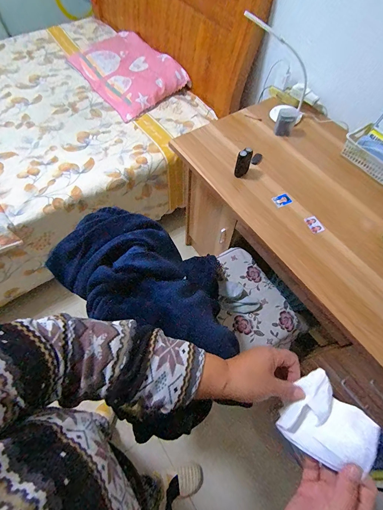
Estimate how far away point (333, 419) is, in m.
0.32
